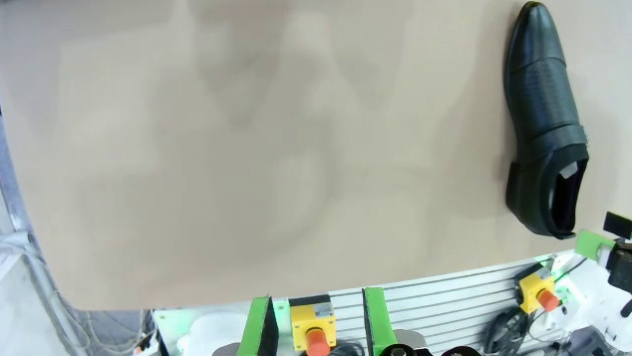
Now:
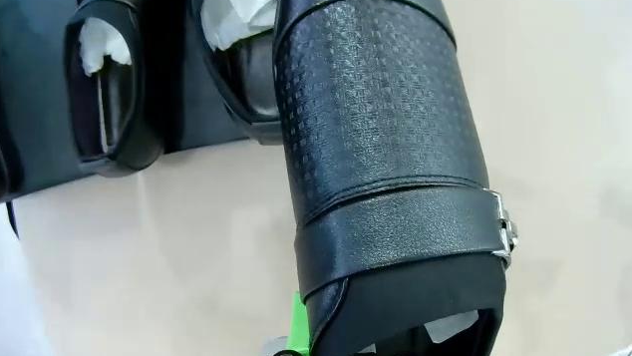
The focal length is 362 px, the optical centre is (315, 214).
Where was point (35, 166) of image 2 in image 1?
out of view
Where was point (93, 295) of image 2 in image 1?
[86, 112]
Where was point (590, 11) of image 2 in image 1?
out of view
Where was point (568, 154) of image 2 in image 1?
[594, 53]
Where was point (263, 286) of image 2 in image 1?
[309, 102]
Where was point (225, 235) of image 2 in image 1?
[276, 40]
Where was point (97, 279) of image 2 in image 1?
[95, 91]
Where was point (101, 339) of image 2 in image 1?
[89, 169]
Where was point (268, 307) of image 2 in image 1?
[310, 127]
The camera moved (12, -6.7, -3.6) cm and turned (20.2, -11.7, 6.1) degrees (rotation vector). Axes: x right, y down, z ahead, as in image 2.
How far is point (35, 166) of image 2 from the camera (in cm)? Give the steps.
In image 1: out of view, so can't triangulate
Depth by eye ≈ 31.2 cm
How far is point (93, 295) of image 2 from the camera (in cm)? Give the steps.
In image 1: (86, 112)
Lens distortion: too large to triangulate
Depth by eye ≈ 39.9 cm
